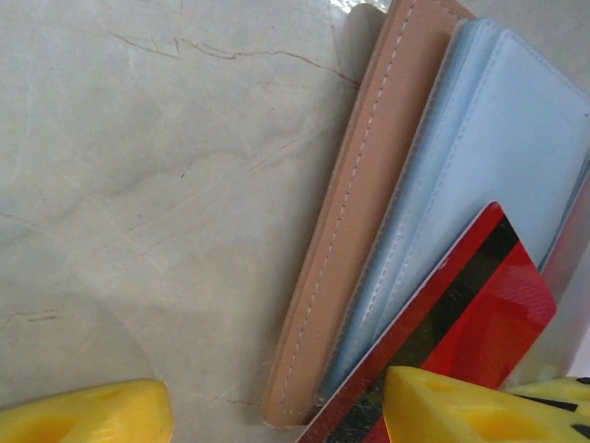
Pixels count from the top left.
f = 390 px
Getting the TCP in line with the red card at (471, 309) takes 0.053 metres to the right and 0.012 metres up.
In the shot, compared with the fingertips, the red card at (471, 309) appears higher.
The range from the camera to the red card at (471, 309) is 0.101 metres.
